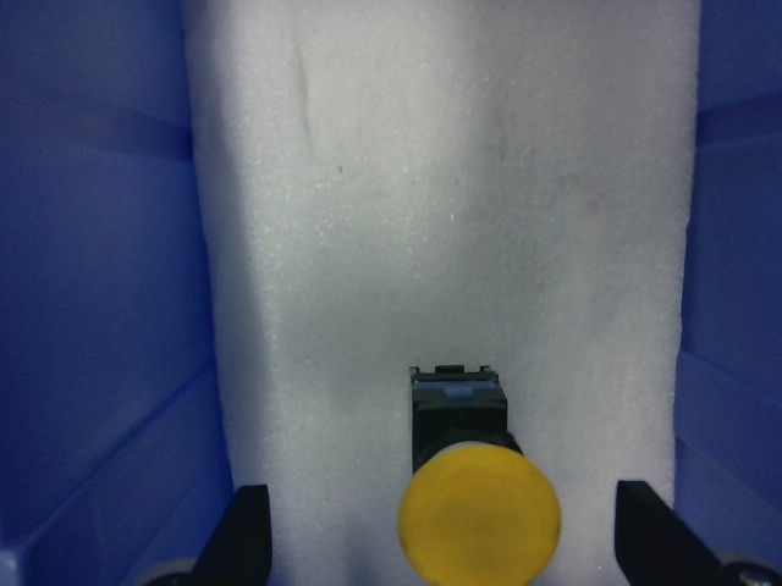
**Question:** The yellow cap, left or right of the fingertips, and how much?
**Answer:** 0.8 cm to the right

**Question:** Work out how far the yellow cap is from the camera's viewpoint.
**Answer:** Approximately 13.1 cm

